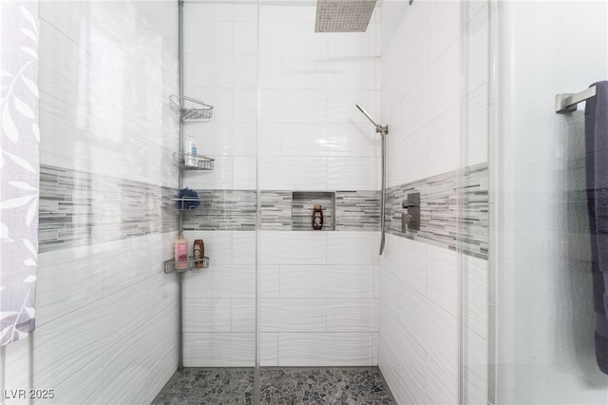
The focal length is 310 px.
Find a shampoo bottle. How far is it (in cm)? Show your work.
Location: (181, 252)
Endpoints: (180, 231), (181, 268)
Span in the image = sqrt((181 - 180)^2 + (268 - 231)^2) = 37 px
Physical span ≈ 22.3 cm
Distance = focal length * physical span / span in the image = 310 * 22.3 / 37 = 186.8 cm
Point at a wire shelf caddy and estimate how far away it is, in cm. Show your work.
Location: (191, 108)
Endpoints: (169, 100), (212, 115)
Span in the image = sqrt((212 - 169)^2 + (115 - 100)^2) = 46 px
Physical span ≈ 27.6 cm
Distance = focal length * physical span / span in the image = 310 * 27.6 / 46 = 186.0 cm
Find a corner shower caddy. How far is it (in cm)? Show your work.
Location: (189, 164)
Endpoints: (185, 271), (191, 98)
Span in the image = sqrt((191 - 185)^2 + (271 - 98)^2) = 173 px
Physical span ≈ 104.7 cm
Distance = focal length * physical span / span in the image = 310 * 104.7 / 173 = 187.6 cm
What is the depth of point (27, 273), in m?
1.379
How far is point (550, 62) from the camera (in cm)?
125.1
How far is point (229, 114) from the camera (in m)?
1.982
